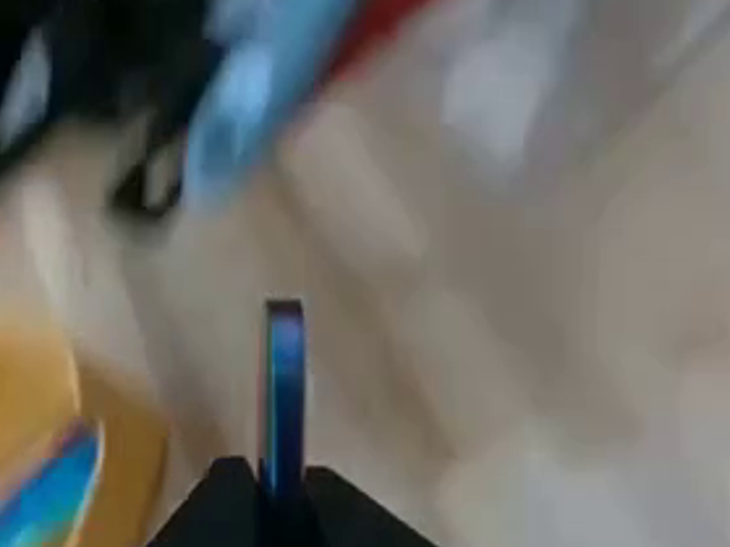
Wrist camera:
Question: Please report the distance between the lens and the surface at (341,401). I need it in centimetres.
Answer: approximately 33.0 centimetres

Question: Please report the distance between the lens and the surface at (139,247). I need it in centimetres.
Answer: approximately 40.0 centimetres

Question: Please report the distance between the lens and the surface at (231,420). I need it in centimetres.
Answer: approximately 34.6 centimetres

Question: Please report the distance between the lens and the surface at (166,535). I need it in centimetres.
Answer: approximately 8.0 centimetres

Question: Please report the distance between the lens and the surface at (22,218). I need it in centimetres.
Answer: approximately 44.3 centimetres

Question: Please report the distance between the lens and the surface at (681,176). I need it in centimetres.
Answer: approximately 31.1 centimetres

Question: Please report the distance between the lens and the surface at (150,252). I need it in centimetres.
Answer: approximately 39.5 centimetres

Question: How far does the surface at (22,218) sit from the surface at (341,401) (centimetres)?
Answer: approximately 22.6 centimetres

